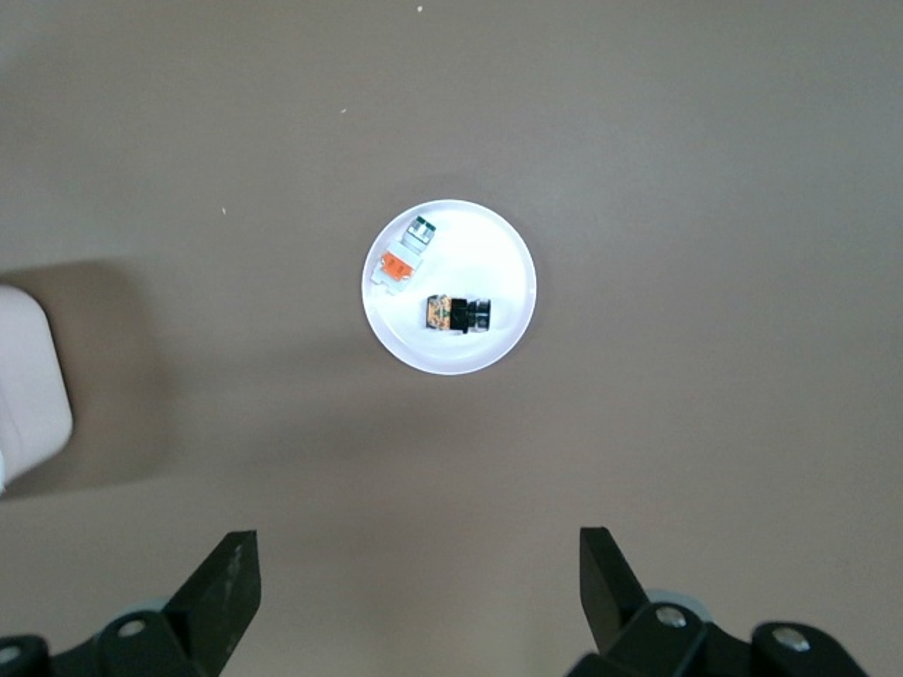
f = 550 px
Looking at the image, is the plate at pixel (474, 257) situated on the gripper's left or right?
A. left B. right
B
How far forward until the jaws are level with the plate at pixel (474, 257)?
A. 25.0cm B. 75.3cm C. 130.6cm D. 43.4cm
D
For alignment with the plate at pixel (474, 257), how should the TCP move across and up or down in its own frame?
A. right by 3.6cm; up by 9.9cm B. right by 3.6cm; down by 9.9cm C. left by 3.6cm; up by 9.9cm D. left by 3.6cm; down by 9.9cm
A
